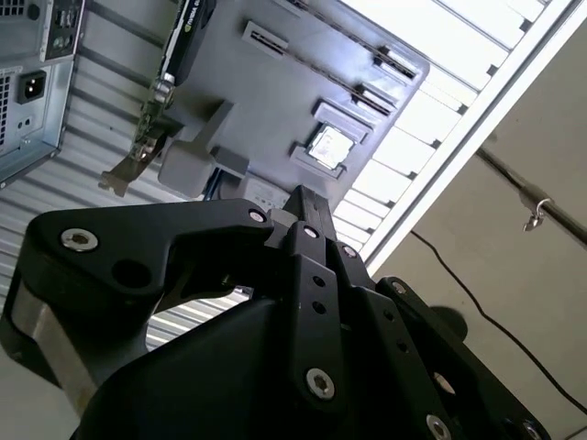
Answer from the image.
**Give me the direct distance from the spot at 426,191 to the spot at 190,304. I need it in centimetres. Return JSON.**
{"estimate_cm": 32.8}

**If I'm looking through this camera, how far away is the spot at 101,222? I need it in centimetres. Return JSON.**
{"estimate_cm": 7.5}

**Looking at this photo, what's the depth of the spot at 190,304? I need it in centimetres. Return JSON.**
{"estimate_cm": 48.0}

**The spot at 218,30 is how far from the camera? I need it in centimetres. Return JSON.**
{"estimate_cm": 30.4}

